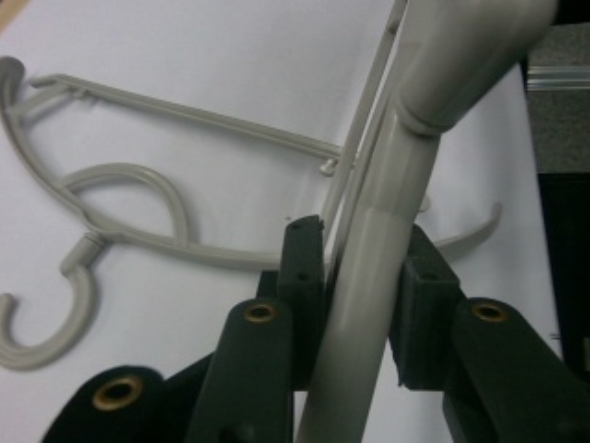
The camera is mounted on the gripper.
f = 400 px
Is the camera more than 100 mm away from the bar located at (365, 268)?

No.

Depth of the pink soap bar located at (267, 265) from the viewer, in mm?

I'd need a view that shows the pink soap bar, and this one doesn't.

